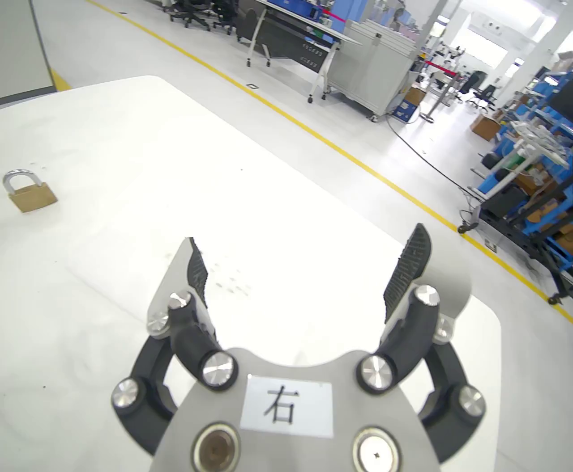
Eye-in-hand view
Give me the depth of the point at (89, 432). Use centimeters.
16.4 centimeters
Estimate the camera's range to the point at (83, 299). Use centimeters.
22.4 centimeters
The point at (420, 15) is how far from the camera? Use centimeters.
214.9 centimeters
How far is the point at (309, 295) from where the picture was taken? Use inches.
11.8 inches
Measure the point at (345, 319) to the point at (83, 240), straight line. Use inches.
14.5 inches
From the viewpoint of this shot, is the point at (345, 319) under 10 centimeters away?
No
